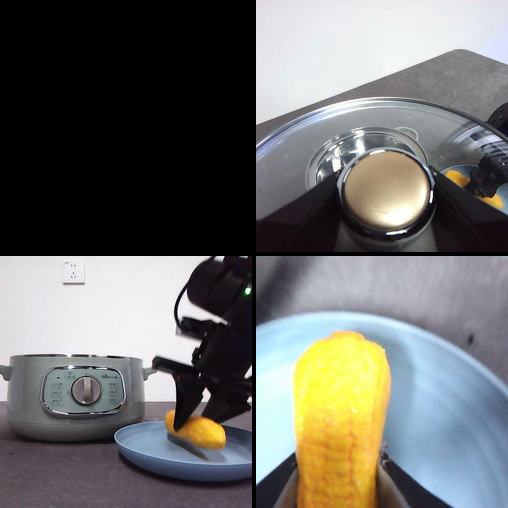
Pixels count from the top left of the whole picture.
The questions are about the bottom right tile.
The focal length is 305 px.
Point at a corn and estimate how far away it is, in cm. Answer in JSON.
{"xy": [340, 435], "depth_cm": 10.9}
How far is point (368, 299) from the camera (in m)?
0.169
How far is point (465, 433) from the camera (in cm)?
14.1
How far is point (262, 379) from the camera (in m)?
0.162
